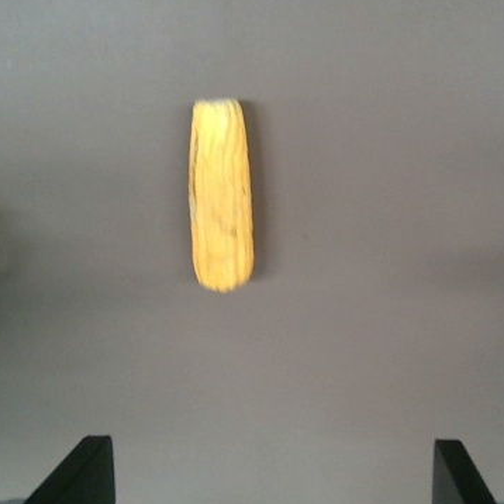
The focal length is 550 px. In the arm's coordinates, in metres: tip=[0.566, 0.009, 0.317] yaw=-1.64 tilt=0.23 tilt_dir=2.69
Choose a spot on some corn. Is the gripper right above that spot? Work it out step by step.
Corn: at (221, 196)
Spot straight below the gripper: (329, 201)
Offset right in the image ≈ -0.084 m
Offset up in the image ≈ 0.013 m
Image right, in the arm's axes = (cos(yaw), sin(yaw)) = (cos(-1.64), sin(-1.64)) = (-0.069, -0.998)
Image up, in the arm's axes = (-sin(yaw), cos(yaw)) = (0.998, -0.069)
Move = offset right * image right + offset up * image up = -0.084 * (-0.069, -0.998) + 0.013 * (0.998, -0.069) = (0.019, 0.083) m
New position = tip + move = (0.566, 0.009) + (0.019, 0.083) = (0.585, 0.092) m
Length of the move = sqrt(0.019^2 + 0.083^2) = 0.085 m
Lined up (within 0.02 m)? 0.085 >= 0.02, so no
